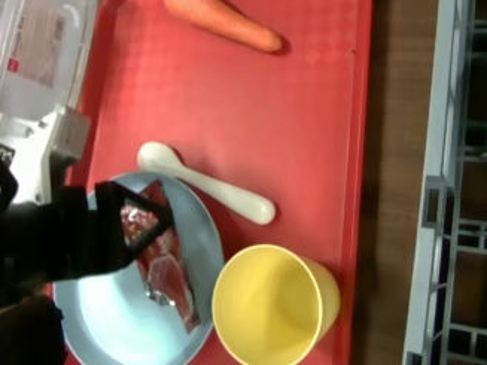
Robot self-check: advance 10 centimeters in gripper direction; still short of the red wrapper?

Yes.

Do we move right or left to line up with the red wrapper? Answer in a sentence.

The red wrapper lies to the gripper's left.

